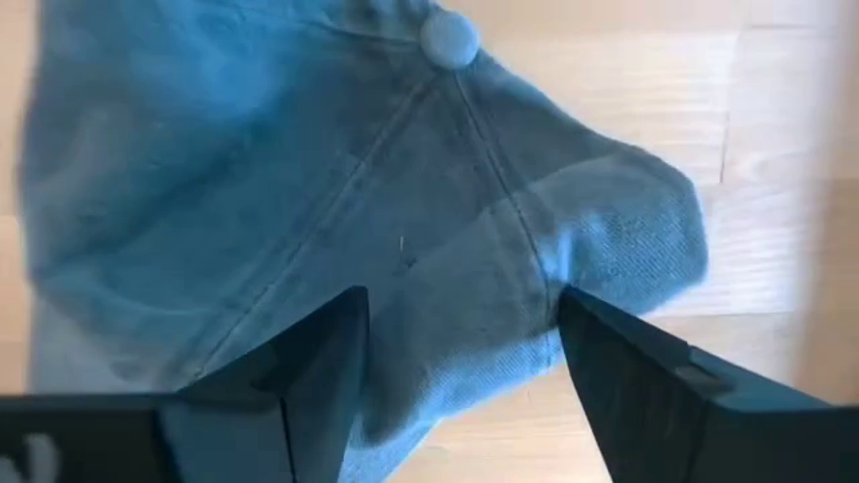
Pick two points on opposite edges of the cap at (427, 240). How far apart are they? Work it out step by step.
True size ≈ 20.8 cm
Edge pixels: (27, 240), (703, 240)
Apparent size = 703 - 27 = 676 px
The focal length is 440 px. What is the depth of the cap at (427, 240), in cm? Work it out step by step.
Depth = focal length * true size / apparent size = 440 * 20.8 / 676 = 13.5 cm
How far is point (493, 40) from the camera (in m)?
0.14
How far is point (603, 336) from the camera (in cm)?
8.4
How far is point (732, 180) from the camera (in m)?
0.15
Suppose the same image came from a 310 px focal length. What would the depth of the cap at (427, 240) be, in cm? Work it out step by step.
Depth = focal length * true size / apparent size = 310 * 20.8 / 676 = 9.5 cm
